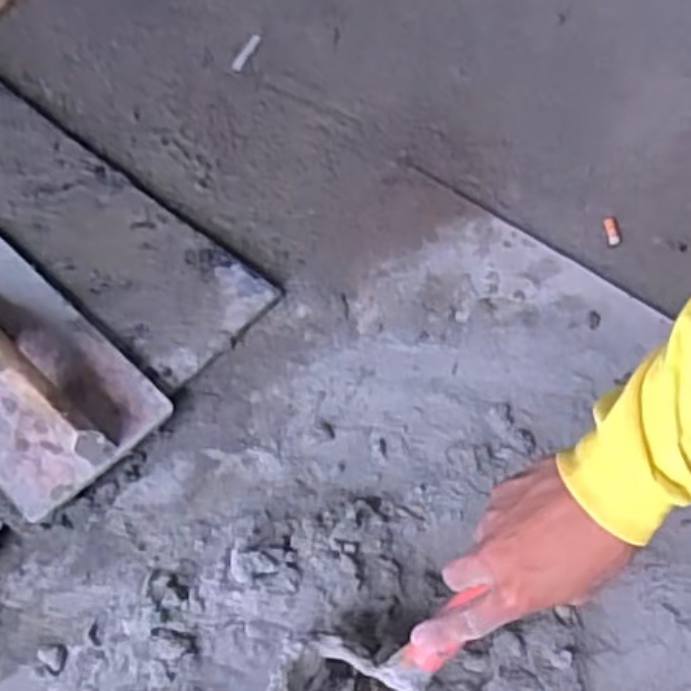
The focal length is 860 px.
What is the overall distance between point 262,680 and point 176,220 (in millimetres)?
473

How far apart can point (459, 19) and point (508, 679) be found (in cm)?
73.8

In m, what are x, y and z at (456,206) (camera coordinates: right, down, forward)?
(0.114, -0.135, 0.882)

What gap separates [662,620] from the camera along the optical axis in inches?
24.13

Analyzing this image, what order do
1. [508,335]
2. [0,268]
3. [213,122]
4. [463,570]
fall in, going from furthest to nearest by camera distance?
[213,122]
[0,268]
[508,335]
[463,570]

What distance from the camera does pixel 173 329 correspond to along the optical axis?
2.778ft

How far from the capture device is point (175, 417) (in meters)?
0.798

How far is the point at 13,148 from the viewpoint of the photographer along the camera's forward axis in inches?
39.69

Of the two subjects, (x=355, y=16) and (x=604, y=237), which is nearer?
(x=604, y=237)

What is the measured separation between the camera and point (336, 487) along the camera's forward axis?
2.399ft

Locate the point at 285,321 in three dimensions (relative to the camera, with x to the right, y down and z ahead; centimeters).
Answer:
(-5.1, -1.9, 84.0)

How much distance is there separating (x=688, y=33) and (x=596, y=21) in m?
0.102

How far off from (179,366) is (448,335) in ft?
0.804

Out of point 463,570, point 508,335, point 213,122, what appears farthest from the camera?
point 213,122

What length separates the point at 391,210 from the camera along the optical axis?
890mm

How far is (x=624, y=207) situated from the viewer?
0.857 m

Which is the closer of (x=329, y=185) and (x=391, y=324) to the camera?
(x=391, y=324)

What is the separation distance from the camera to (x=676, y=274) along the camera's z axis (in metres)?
0.801

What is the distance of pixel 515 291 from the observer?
813mm

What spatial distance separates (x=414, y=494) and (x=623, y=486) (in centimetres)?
28.4

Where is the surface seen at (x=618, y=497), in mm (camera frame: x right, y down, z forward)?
(145, 80, 436)

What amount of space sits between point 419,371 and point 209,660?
30.7 centimetres

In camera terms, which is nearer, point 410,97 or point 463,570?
point 463,570
